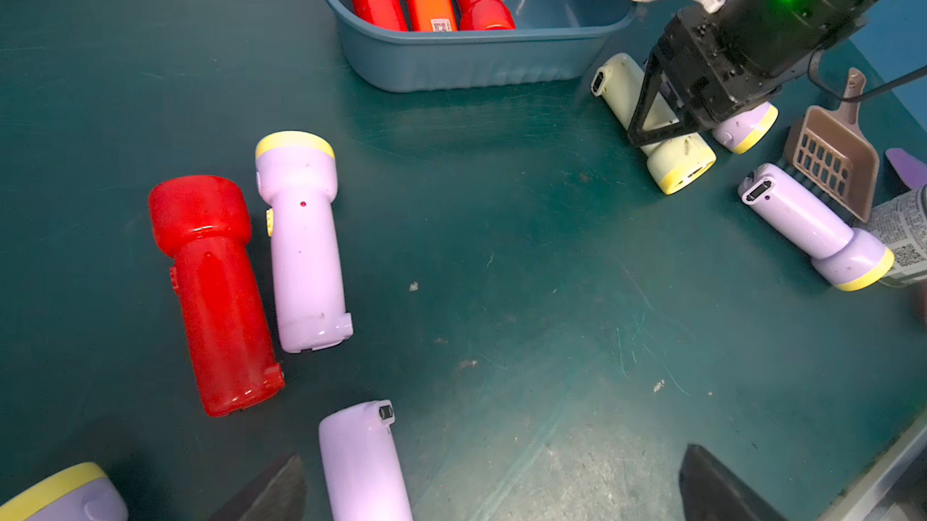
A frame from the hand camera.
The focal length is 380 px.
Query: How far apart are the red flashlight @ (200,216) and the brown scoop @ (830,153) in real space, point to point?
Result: 52.3 cm
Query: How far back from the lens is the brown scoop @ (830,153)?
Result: 37.3 cm
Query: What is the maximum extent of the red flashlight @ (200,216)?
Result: 11.5 cm
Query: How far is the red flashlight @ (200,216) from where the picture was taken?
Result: 19.4 cm
